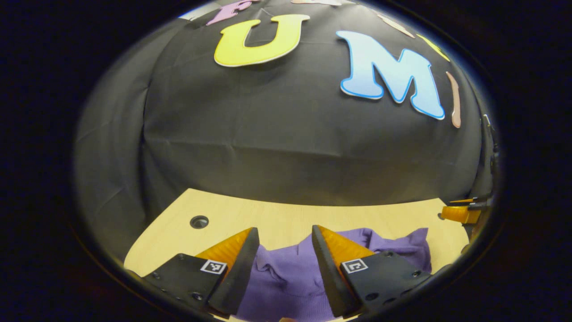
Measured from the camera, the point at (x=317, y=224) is 365 mm away.
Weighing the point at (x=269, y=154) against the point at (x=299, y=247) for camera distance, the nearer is the point at (x=299, y=247).
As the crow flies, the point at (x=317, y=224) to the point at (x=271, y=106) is 397 mm.
